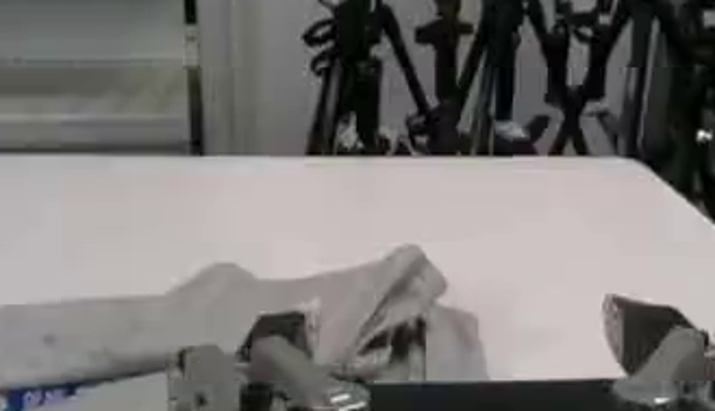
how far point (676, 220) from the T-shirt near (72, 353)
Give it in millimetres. Approximately 450mm.
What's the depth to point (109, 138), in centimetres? Approximately 108.3cm.
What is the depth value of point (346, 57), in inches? Approximately 44.0in.
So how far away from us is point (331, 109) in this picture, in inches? Approximately 46.9in.
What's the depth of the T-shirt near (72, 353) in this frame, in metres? Approximately 0.404m.
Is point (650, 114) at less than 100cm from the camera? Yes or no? No.
